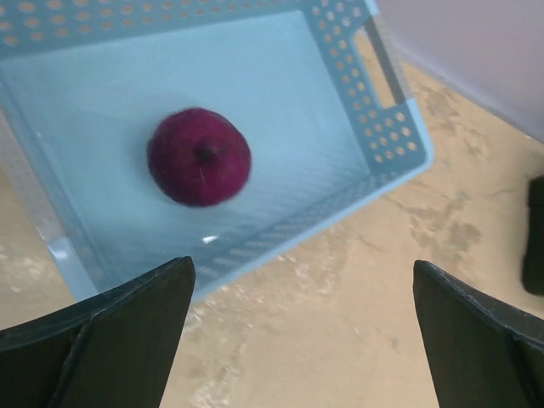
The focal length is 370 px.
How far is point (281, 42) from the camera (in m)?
0.37
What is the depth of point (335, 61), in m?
0.38
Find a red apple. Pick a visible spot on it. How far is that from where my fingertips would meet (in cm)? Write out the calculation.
Where the fingertips would meet: pixel (301, 266), depth: about 14.8 cm
Red apple: pixel (199, 150), depth: about 24.7 cm
Forward = object depth - fingertip depth = 24.7 - 14.8 = 9.9 cm
Right of the fingertips: about -7.4 cm
Down from the fingertips: about -6.1 cm
Distance = sqrt(forward^2 + right^2 + down^2) = sqrt(9.9^2 + (-7.4)^2 + (-6.1)^2) = 13.8 cm
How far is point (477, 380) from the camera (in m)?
0.09
